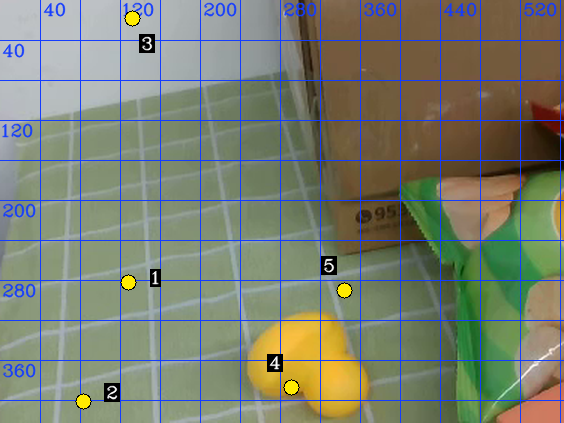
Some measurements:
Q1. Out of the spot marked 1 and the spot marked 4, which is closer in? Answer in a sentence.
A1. The spot marked 4 is nearer the lens.

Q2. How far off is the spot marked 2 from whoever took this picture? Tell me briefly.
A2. Depth: 0.433 m.

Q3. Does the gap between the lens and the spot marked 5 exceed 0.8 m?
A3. no

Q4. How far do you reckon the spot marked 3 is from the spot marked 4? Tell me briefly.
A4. Just about 0.323 m.

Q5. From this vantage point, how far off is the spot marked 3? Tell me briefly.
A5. 0.623 m, roughly.

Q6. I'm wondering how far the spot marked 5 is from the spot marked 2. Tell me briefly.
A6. Best guess: 0.143 m.

